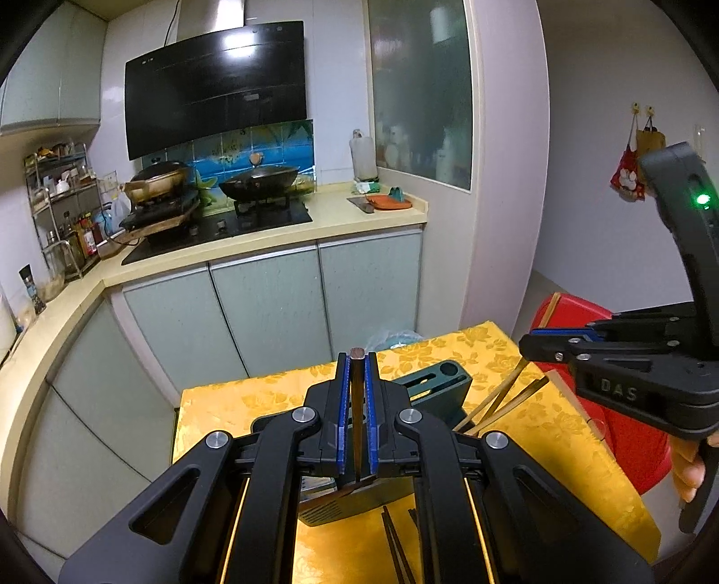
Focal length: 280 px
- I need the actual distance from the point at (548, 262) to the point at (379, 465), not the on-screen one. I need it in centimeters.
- About 229.6 cm.
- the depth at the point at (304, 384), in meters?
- About 0.450 m.
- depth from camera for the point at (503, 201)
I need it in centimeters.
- About 67.6 cm.
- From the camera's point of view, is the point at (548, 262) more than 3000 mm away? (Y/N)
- N.
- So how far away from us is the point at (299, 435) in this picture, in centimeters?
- About 6.9 cm.
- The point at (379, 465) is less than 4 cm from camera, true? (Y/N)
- N.
